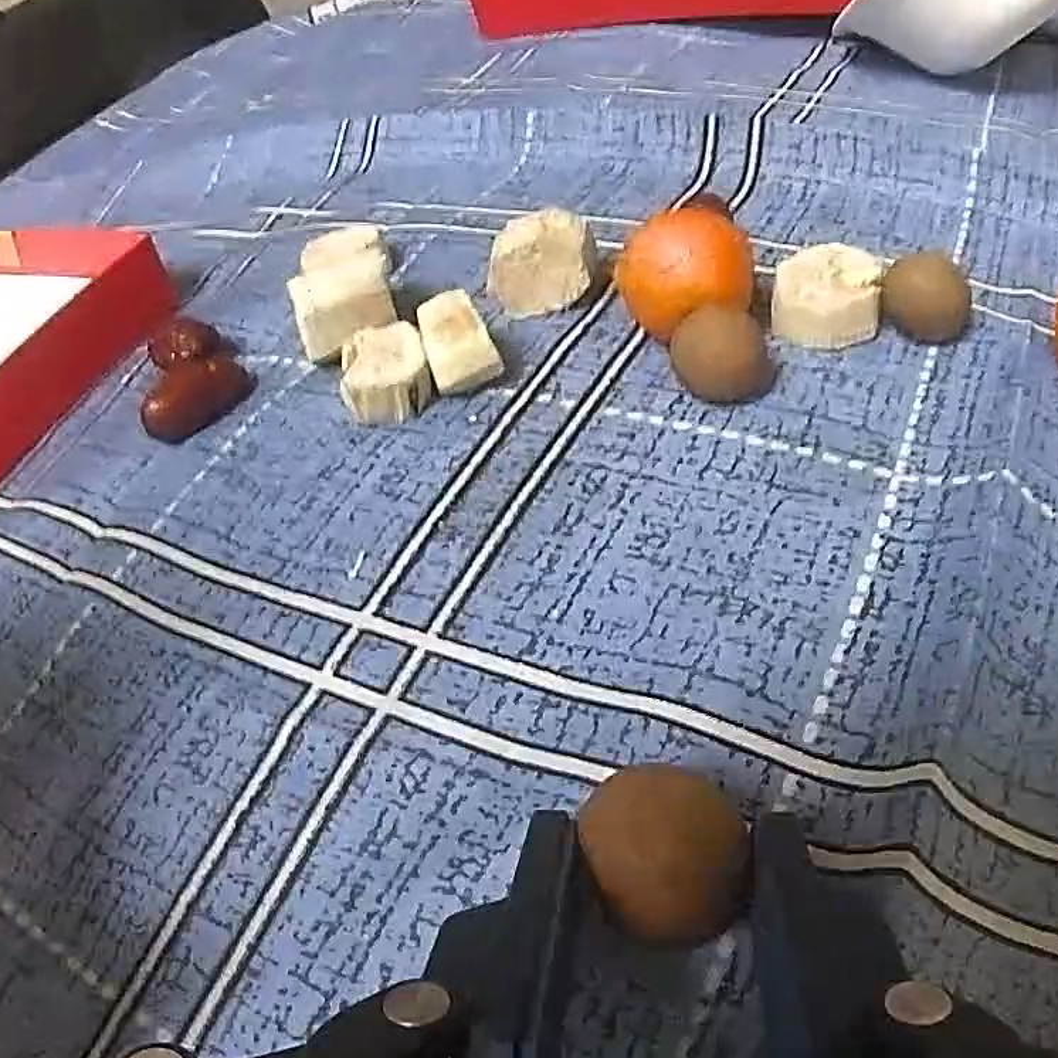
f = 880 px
Compared with 2 in, is the round brown fruit at pixel (665, 838) wider? (yes/no)
No

Look at the round brown fruit at pixel (665, 838). Is the wrinkled red date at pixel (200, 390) closer to the camera than that, or farther?
Farther

Toward the wrinkled red date: must the round brown fruit at pixel (665, 838) shift left or right in the frame?
Left

Considering only the image's vertical axis, to reach the round brown fruit at pixel (665, 838), which way does the wrinkled red date need to move?
Down

